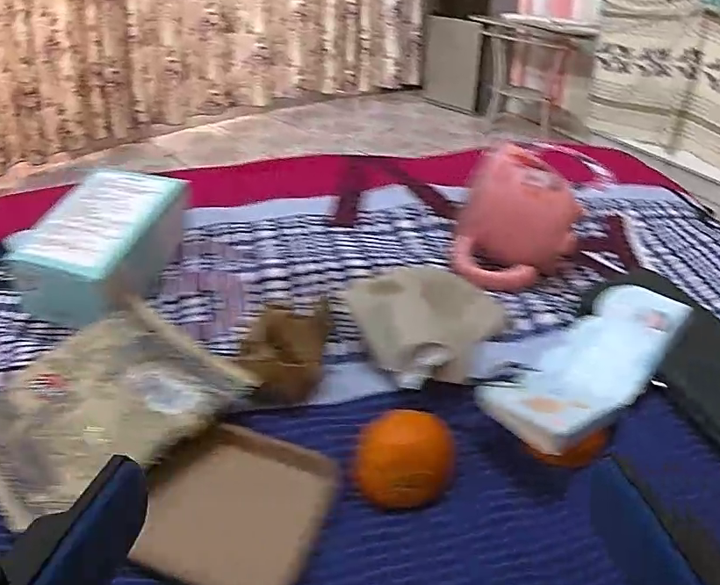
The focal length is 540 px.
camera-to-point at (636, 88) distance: 1.76m
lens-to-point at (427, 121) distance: 2.46m
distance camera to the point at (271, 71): 2.44m
